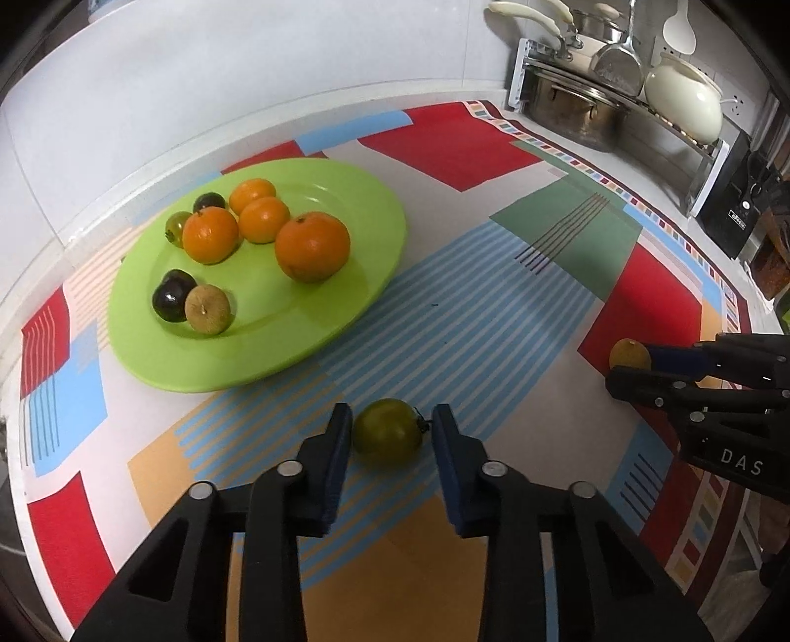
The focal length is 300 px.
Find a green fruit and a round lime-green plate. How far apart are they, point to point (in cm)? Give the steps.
Green fruit: at (388, 431), depth ≈ 10.6 cm
Round lime-green plate: at (284, 319), depth ≈ 14.7 cm
Gap across the image ≈ 6.8 cm
Depth gap = 14.7 - 10.6 = 4.1 cm
Straight-line distance = sqrt(gap across the image^2 + depth gap^2) = sqrt(6.8^2 + 4.1^2) = 7.9 cm
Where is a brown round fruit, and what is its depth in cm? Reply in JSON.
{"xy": [207, 308], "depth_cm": 13.2}
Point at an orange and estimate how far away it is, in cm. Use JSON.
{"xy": [314, 244], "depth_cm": 14.4}
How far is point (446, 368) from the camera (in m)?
0.14
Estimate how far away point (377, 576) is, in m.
0.09
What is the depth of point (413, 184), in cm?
23.9
